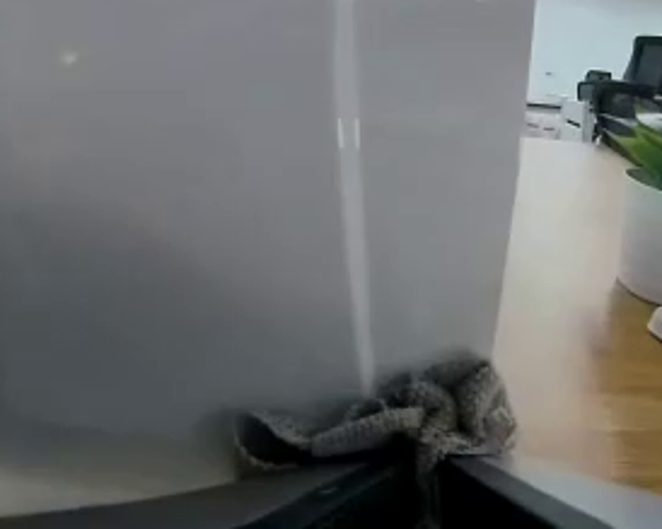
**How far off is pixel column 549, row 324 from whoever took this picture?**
Estimated at 230 millimetres.

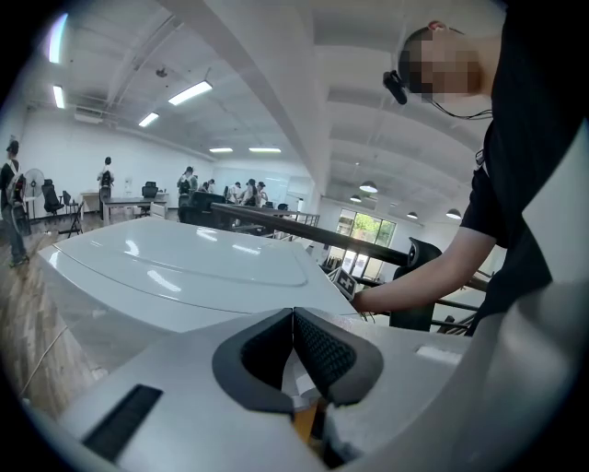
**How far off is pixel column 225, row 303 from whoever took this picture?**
Estimated at 115 millimetres.

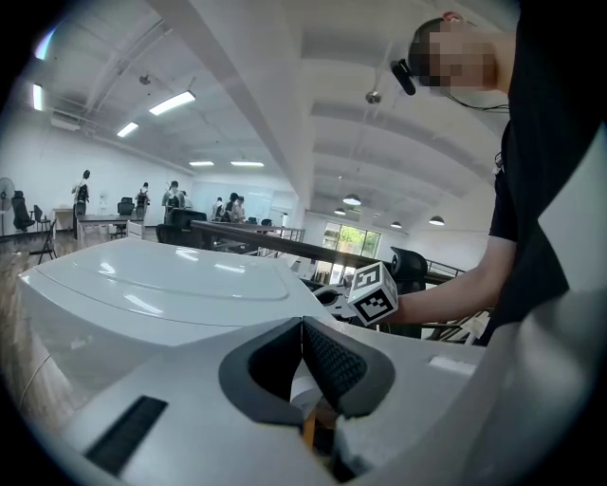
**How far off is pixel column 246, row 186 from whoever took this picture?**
Estimated at 4959 millimetres.

